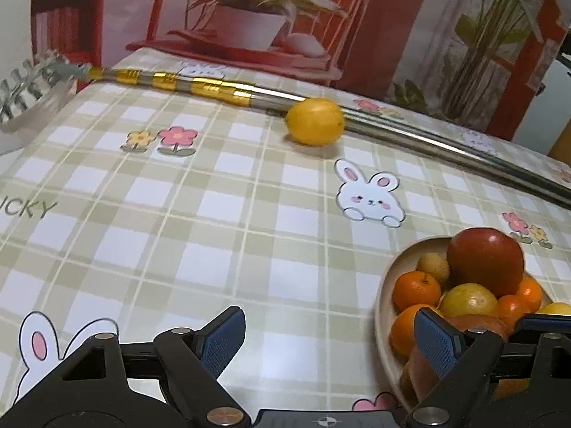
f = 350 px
**Question:** Report the point-to-point distance between the long steel rod at (452, 148) and the lone lemon at (315, 121).
**Answer:** Straight line: 20.3 centimetres.

**Question:** the lone lemon vs the long steel rod, which is further away
**Answer:** The long steel rod, by depth.

**Question:** Give me the width of the lone lemon, please.
**Answer:** 6.4 centimetres or so.

